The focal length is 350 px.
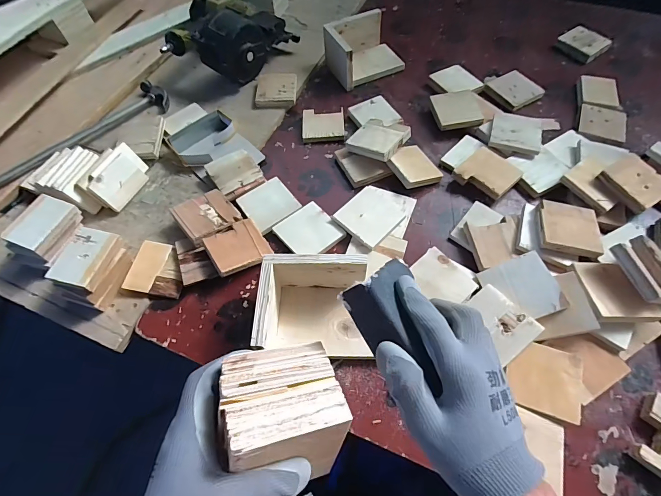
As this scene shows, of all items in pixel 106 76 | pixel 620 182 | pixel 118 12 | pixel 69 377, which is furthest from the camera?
pixel 69 377

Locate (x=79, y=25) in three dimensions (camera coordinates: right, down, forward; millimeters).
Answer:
(-583, -518, 806)

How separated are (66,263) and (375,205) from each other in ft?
1.583

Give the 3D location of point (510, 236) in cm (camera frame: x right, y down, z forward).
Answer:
(28.8, -1.8, 55.3)

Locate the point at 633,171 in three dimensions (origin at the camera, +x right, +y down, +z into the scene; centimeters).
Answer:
(50.3, -12.7, 57.6)

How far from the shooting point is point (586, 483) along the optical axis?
416 millimetres

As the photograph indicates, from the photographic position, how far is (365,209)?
1.942ft

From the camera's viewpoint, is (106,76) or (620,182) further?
(106,76)

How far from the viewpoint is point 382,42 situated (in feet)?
2.787

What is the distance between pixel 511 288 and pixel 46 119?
92.4cm

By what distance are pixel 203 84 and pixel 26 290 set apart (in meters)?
0.541

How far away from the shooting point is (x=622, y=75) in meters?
0.771

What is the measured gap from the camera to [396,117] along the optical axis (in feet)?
2.305

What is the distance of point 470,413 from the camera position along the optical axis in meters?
0.240

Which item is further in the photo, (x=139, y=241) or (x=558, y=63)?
(x=558, y=63)

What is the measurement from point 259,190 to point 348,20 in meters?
0.462

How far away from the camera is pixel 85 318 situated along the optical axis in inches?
20.60

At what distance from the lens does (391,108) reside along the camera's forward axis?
2.344 ft

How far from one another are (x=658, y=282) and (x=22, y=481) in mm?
1591

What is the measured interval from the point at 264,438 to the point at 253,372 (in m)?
0.052

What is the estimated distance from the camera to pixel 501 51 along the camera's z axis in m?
0.825

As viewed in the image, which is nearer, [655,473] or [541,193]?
[655,473]

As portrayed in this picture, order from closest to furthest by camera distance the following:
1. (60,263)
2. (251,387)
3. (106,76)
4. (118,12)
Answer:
(251,387) → (60,263) → (106,76) → (118,12)
